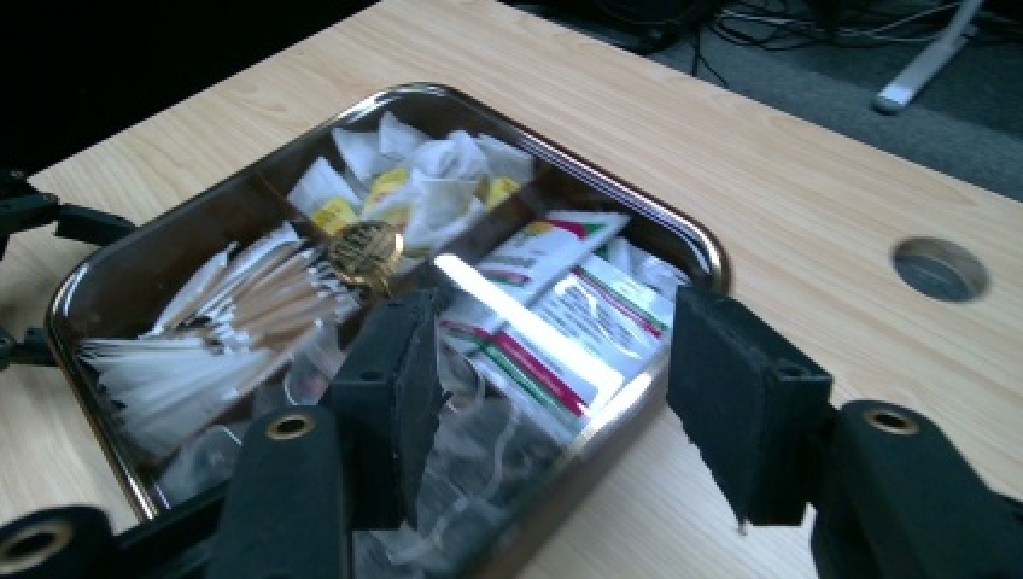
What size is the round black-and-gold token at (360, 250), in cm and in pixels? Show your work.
Real size: about 3.3 cm
Edges: (328, 242), (396, 261)
Size in pixels = sqrt((396 - 328)^2 + (261 - 242)^2) = 71 px
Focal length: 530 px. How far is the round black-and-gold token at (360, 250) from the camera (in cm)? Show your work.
Depth = focal length * real size / size in pixels = 530 * 3.3 / 71 = 24.6 cm
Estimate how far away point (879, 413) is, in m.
0.066
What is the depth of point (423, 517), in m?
0.187
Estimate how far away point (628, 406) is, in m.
0.203
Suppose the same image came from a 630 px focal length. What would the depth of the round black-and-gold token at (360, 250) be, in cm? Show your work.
Depth = focal length * real size / size in pixels = 630 * 3.3 / 71 = 29.3 cm
